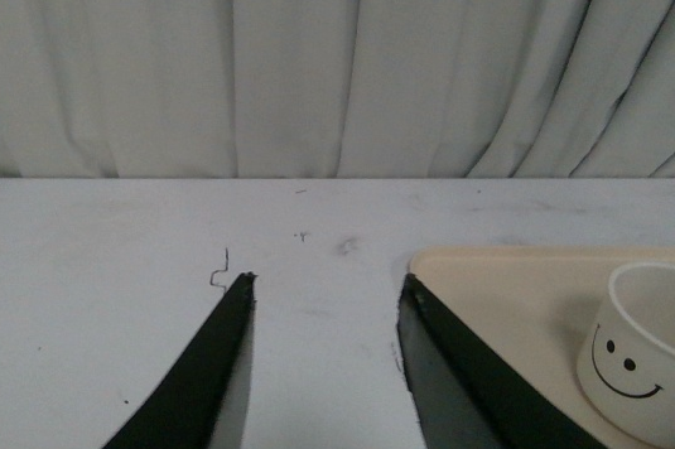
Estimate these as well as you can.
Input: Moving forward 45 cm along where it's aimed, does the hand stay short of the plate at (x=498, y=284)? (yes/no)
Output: No
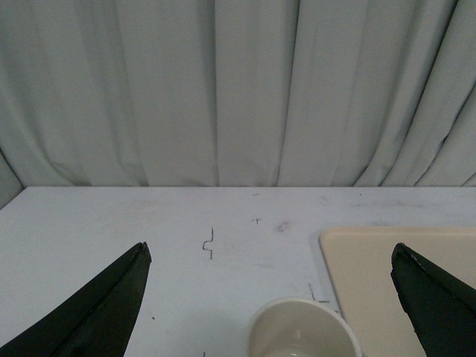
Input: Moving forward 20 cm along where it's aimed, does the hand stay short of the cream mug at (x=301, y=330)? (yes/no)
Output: No
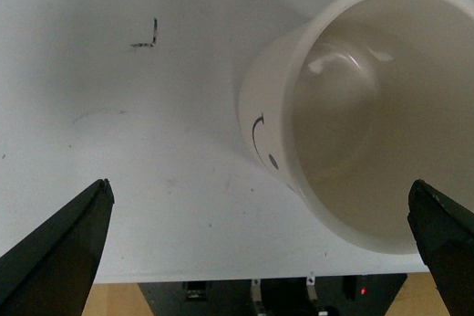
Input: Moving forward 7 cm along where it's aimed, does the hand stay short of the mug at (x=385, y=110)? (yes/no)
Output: Yes
